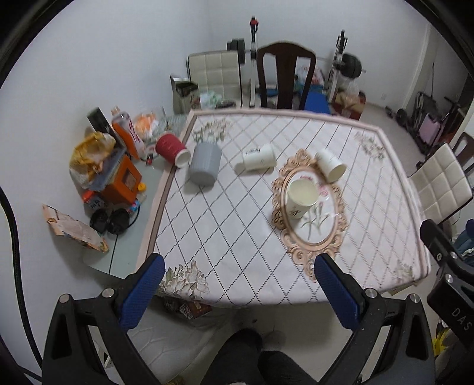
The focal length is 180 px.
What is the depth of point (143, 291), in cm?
7.9
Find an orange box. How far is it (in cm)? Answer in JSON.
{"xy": [122, 189], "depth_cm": 45.1}
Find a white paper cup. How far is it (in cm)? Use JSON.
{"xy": [302, 191], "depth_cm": 39.1}
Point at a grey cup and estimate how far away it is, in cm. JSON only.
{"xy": [206, 157], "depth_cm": 47.7}
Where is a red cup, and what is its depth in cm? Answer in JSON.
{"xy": [170, 147], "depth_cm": 52.1}
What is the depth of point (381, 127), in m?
1.798
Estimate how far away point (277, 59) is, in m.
0.942
